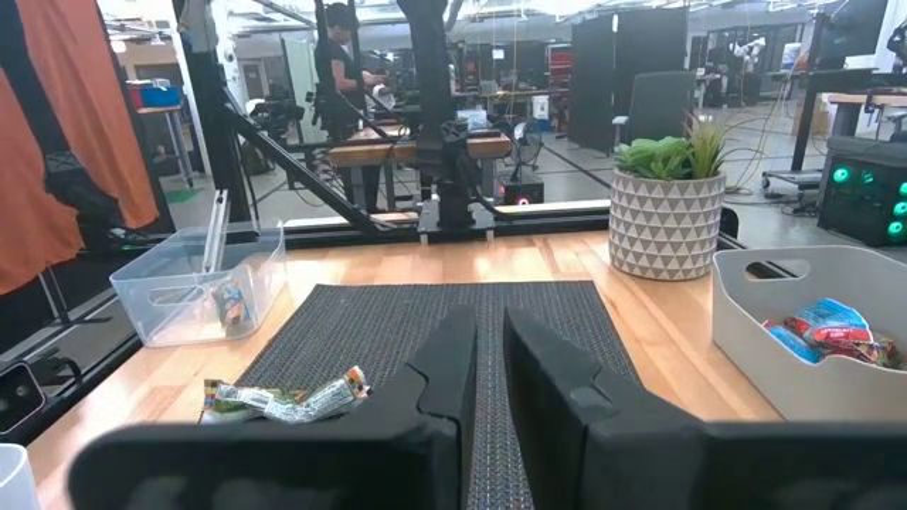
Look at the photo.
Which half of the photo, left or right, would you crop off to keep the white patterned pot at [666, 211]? left
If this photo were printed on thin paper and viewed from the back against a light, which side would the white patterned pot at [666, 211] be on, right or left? left
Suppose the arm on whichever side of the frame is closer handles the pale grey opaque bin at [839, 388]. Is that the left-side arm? no
